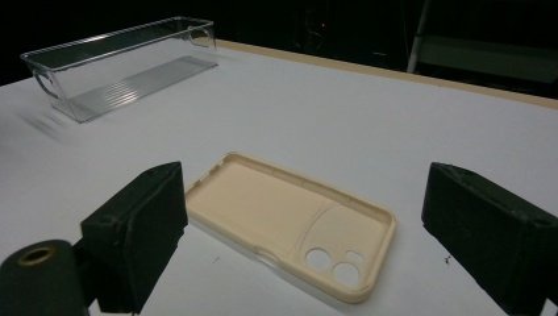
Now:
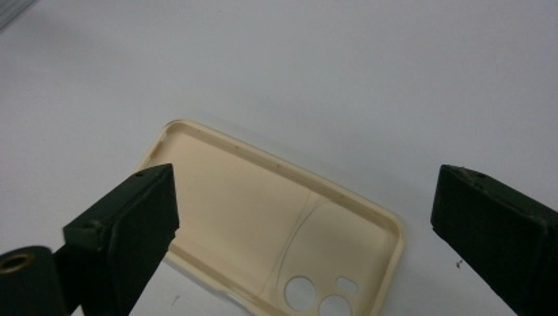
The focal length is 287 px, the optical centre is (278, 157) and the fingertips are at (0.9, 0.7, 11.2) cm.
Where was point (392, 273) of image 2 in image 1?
[389, 249]
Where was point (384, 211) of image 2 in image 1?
[382, 207]
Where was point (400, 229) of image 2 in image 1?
[393, 217]
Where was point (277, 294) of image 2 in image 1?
[299, 259]
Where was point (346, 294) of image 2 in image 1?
[354, 262]
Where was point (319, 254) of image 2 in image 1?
[332, 235]
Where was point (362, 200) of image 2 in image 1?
[364, 201]
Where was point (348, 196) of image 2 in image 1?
[354, 198]
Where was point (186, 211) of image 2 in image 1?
[233, 206]
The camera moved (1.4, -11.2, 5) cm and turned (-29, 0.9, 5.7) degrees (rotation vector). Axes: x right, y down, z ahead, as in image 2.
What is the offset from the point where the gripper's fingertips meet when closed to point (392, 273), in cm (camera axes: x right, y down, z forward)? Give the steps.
Same point in image 1: (389, 249)
Lens distortion: small
With the camera's turn undone = (389, 249) rotated by (29, -0.9, -5.7) degrees = (383, 89)
Shift in y = 89 - 273 = -184 px
Pixels from centre = 89 - 157 = -68 px
Depth = (focal length × move down - pixels from centre × move ahead) / shift = (287 × (-11.2) - (-68) × 5) / (-184) = (-3214.4 - (-340)) / (-184) = -2874.4 / (-184) = 15.6 cm
Right of the camera = (x - centre x) × depth / focal length = (392 - 278) × 15.6 / 287 = 6.2 cm
Down from the camera = (y - centre y) × depth / focal length = (273 - 157) × 15.6 / 287 = 6.3 cm
From the fingertips = (right, down, depth) - fingertips = (6.2, 6.3, 15.6) - (0.9, 0.7, 11.2) = (5.3, 5.6, 4.4) cm
Would closing now pinch that exact spot? no
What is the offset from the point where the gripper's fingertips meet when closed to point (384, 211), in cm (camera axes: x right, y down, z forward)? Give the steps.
Same point in image 1: (382, 207)
Lens distortion: small
With the camera's turn undone = (382, 207) rotated by (29, -0.9, -5.7) degrees = (379, 47)
Shift in y = 47 - 211 = -164 px
Pixels from centre = 47 - 157 = -110 px
Depth = (focal length × move down - pixels from centre × move ahead) / shift = (287 × (-11.2) - (-110) × 5) / (-164) = (-3214.4 - (-550)) / (-164) = -2664.4 / (-164) = 16.2 cm
Right of the camera = (x - centre x) × depth / focal length = (384 - 278) × 16.2 / 287 = 6.0 cm
Down from the camera = (y - centre y) × depth / focal length = (211 - 157) × 16.2 / 287 = 3.0 cm
From the fingertips = (right, down, depth) - fingertips = (6.0, 3.0, 16.2) - (0.9, 0.7, 11.2) = (5.1, 2.3, 5.0) cm
Would closing now pinch that exact spot? no
